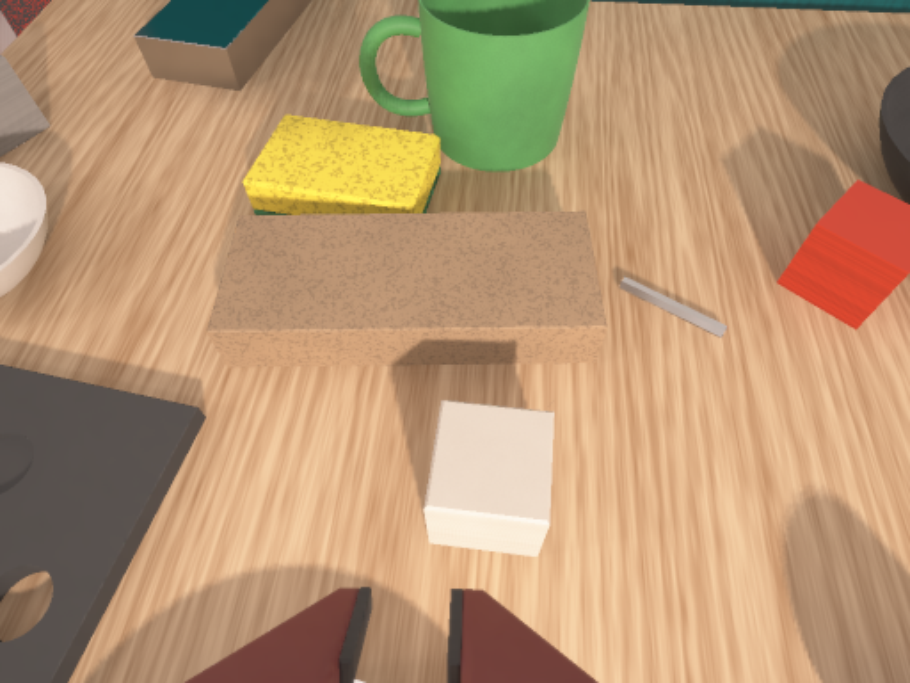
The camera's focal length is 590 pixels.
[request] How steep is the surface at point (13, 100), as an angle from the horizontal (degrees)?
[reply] 90 degrees.
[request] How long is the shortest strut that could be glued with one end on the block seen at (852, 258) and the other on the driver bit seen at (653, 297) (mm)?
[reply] 48mm.
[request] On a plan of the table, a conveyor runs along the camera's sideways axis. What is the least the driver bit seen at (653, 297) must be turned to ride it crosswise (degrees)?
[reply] 53 degrees.
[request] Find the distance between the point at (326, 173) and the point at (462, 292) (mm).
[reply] 118mm.
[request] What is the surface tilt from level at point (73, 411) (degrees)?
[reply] 0 degrees.
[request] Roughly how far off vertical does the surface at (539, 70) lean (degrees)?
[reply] 2 degrees.
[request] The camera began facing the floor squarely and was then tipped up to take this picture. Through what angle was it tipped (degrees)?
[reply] 34 degrees.
